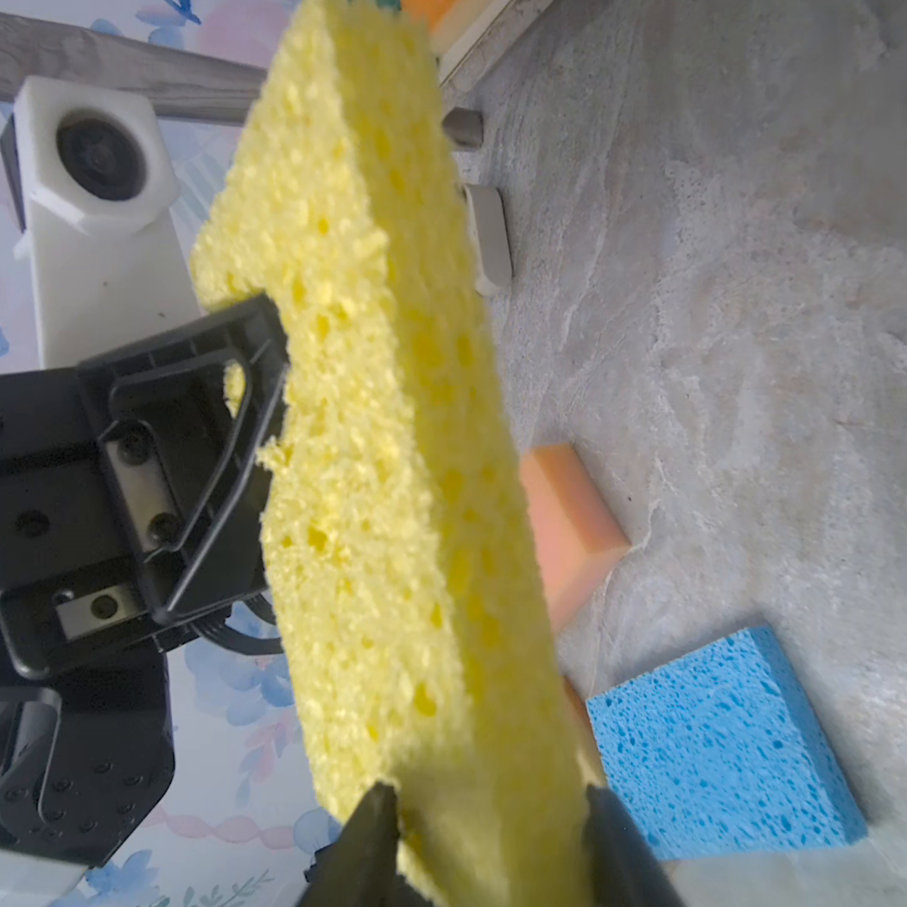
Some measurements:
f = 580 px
Input: Could you tell me how far to the left or right the orange sponge at (574, 526) is from the fingers? Reply in plain English.
Output: Estimate: 47 mm right.
Input: Could you tell me the side and height adjustment to line the gripper up with the yellow sponge at (396, 541)? Reply in plain English.
Output: 12 mm left and 46 mm up.
Input: How far must the arm move sideways so the gripper is aligned with the blue sponge at (724, 775)? Reply in plain English.
Output: About 102 mm right.
Input: If we only count the gripper's forward direction, how far is the orange sponge at (574, 526) from the fingertips? Reply in plain English.
Output: Approximately 195 mm.
